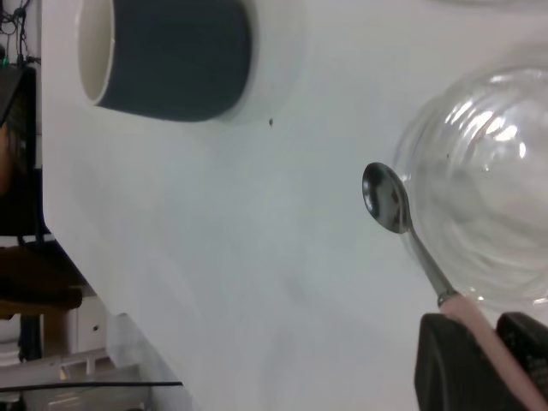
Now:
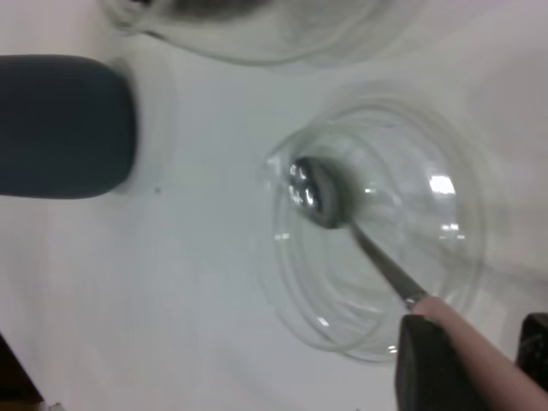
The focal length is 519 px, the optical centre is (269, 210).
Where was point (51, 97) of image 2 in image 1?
[176, 15]
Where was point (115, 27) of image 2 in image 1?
out of view
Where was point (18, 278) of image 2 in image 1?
[85, 192]
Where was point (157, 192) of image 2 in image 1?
[269, 122]
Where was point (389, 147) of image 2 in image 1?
out of view
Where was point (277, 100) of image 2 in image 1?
[443, 42]
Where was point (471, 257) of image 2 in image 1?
out of view
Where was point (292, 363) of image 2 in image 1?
[417, 309]
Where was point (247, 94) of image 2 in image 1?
[403, 32]
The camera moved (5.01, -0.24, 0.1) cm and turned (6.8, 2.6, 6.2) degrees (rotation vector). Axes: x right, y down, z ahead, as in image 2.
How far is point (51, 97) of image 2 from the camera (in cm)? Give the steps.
Match in image 1: (176, 15)
Lens distortion: small
With the camera's turn undone = (176, 15) rotated by (-6.8, -2.6, -6.2) degrees = (138, 93)
Shift in x = 138 - 51 = 87 px
Pixels from centre = 138 - 269 = -131 px
Depth = (focal length × move right - pixels from centre × move ahead) / shift = (519 × 5.01 - (-131) × 0.1) / 87 = (2600.19 - (-13.1)) / 87 = 2613.29 / 87 = 30.0 cm
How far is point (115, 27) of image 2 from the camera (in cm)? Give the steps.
Match in image 1: out of view, so can't triangulate
Estimated depth ≈ 35.5 cm
